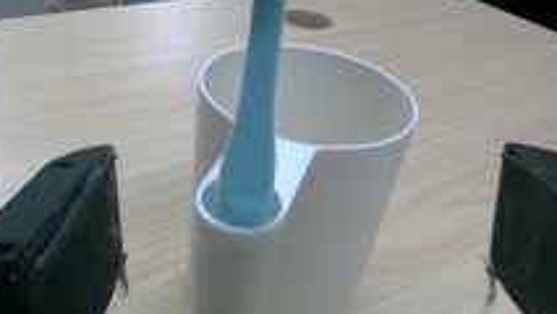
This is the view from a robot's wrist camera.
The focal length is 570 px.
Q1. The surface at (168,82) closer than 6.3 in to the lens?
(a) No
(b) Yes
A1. a

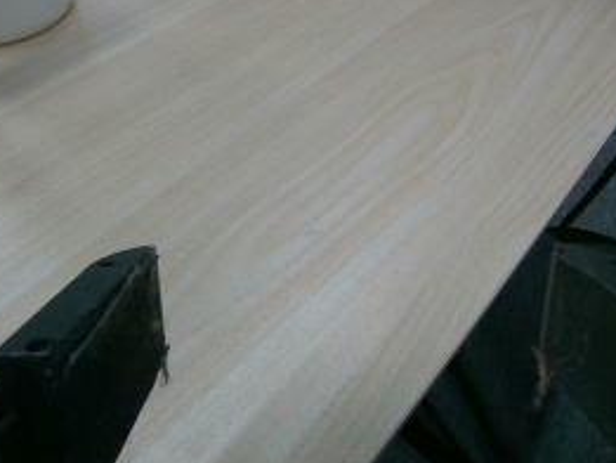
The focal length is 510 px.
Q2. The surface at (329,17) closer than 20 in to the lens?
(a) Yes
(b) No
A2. a

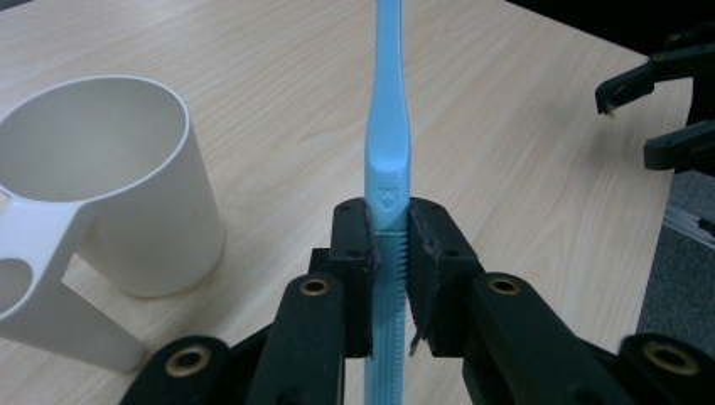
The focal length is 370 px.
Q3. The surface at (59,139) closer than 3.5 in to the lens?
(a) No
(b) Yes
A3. a

